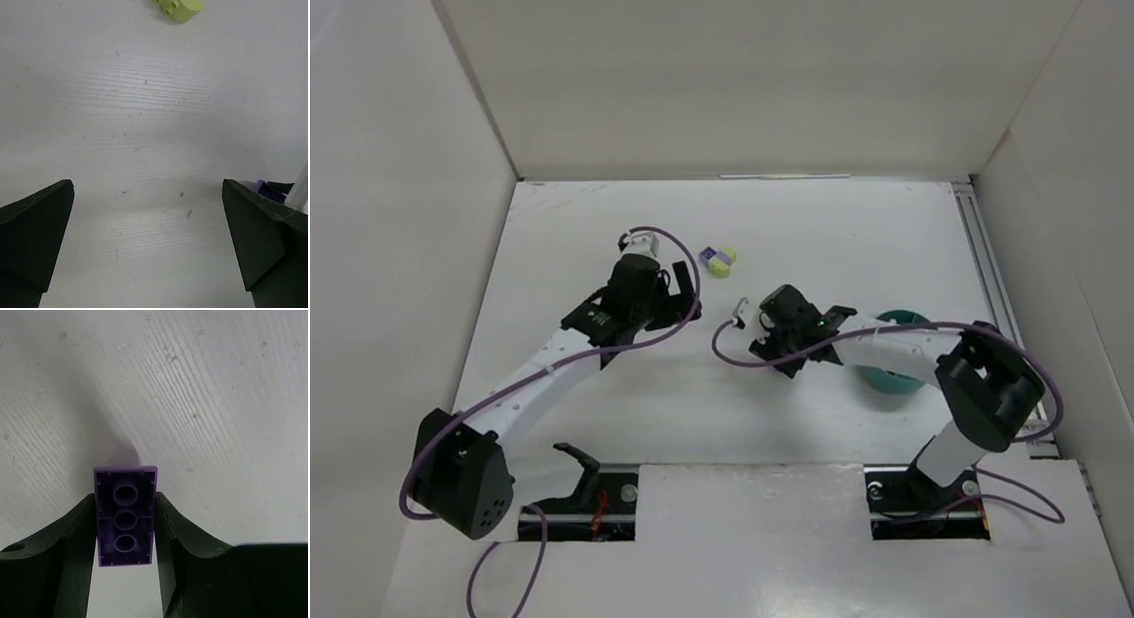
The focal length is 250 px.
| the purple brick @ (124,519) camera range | 13.8 cm |
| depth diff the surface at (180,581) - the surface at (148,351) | -7.1 cm |
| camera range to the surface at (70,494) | 15.6 cm |
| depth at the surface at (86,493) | 15.8 cm |
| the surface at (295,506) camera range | 19.4 cm |
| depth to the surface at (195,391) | 14.5 cm |
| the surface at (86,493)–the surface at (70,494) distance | 1.0 cm |
